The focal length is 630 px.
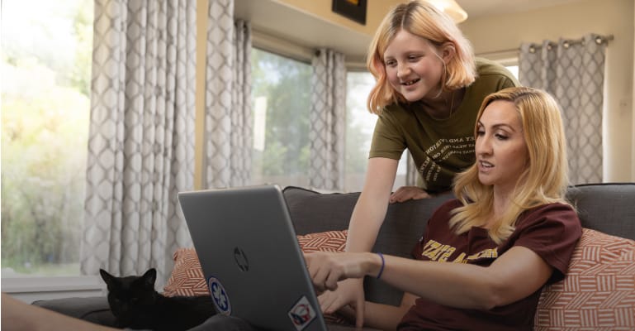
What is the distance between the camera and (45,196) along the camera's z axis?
3.55 metres

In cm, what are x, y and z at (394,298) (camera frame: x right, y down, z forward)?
(21, 37, 175)

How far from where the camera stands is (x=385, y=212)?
1696mm

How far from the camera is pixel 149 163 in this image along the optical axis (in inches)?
146

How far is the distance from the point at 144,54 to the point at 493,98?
271cm

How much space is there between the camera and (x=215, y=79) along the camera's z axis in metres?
4.31

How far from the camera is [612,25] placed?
5.48 m

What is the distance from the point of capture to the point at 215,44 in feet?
14.1

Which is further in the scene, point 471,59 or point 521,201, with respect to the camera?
point 471,59

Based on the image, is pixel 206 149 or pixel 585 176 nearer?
pixel 206 149

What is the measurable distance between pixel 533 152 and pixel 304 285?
66 cm

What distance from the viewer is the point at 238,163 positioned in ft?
15.9

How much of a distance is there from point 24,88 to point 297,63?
2.81 metres

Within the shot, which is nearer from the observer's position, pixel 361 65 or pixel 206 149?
pixel 206 149

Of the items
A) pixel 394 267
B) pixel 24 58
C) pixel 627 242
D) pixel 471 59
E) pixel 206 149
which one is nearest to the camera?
pixel 394 267

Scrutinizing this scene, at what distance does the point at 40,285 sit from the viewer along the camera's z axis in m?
2.58

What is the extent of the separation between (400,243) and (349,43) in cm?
409

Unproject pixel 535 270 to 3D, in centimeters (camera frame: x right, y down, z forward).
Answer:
(41, 20, 119)

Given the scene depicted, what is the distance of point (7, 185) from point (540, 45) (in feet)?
14.9

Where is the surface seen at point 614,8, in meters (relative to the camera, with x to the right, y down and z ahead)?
(2.58, -1.36, 5.46)

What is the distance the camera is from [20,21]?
3.41 meters

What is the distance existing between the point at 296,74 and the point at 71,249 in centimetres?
277

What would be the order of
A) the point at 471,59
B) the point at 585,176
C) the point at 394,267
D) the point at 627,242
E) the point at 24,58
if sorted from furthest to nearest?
the point at 585,176 → the point at 24,58 → the point at 471,59 → the point at 627,242 → the point at 394,267
